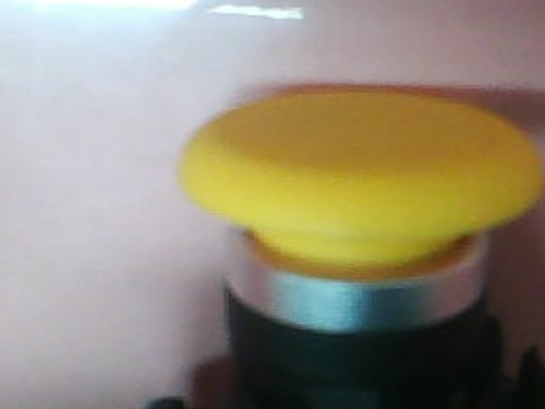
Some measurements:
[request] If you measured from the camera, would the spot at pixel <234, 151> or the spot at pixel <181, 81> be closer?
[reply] The spot at pixel <234, 151>
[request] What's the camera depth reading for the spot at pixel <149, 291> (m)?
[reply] Approx. 0.128 m
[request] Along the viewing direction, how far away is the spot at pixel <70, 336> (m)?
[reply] Approx. 0.131 m
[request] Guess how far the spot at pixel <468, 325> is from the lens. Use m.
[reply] Approx. 0.100 m
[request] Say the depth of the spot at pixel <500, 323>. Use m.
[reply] Approx. 0.124 m
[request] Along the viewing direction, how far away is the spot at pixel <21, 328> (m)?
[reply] Approx. 0.131 m
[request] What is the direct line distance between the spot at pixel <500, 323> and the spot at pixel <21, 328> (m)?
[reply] Approx. 0.066 m
